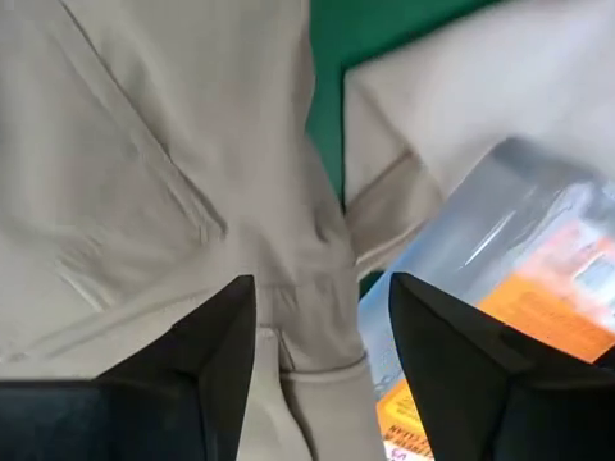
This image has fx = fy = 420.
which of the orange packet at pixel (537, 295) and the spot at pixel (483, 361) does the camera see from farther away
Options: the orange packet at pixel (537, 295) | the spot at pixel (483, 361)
the orange packet at pixel (537, 295)
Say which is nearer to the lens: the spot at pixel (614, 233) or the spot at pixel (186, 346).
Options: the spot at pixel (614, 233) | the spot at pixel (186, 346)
the spot at pixel (186, 346)
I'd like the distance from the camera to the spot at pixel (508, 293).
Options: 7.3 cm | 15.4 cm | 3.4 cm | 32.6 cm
15.4 cm
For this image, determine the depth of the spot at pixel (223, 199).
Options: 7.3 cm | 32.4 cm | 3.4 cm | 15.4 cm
15.4 cm
